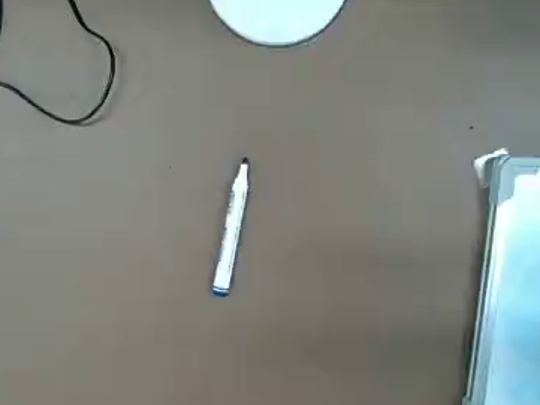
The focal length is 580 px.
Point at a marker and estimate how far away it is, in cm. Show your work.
Position in the image: (241, 184)
Edge pixels: (219, 294), (245, 159)
Size in the image = √((245 − 219)² + (294 − 159)²) = 137 px
Actual size ≈ 13.4 cm
Distance from the camera = focal length × actual size / size in the image = 580 × 13.4 / 137 = 56.7 cm
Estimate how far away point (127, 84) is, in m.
0.555
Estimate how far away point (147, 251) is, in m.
0.578
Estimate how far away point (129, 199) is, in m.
0.571
